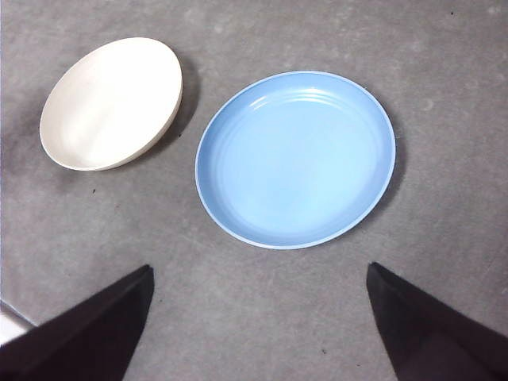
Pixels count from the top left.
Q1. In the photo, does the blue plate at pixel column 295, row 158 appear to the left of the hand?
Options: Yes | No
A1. No

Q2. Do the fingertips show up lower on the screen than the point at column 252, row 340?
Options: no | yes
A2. no

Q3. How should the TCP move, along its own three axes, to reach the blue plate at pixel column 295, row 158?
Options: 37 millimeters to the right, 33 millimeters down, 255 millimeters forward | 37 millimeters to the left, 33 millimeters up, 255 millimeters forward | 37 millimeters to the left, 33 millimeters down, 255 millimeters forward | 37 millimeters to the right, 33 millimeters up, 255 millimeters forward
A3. 37 millimeters to the right, 33 millimeters down, 255 millimeters forward

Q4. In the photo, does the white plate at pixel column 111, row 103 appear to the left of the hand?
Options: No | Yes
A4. Yes

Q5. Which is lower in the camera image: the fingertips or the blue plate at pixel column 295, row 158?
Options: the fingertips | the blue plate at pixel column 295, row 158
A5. the fingertips

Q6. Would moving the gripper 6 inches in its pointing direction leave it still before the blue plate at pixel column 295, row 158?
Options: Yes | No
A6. Yes

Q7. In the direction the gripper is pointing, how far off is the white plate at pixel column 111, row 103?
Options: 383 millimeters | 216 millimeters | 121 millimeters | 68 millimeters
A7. 383 millimeters

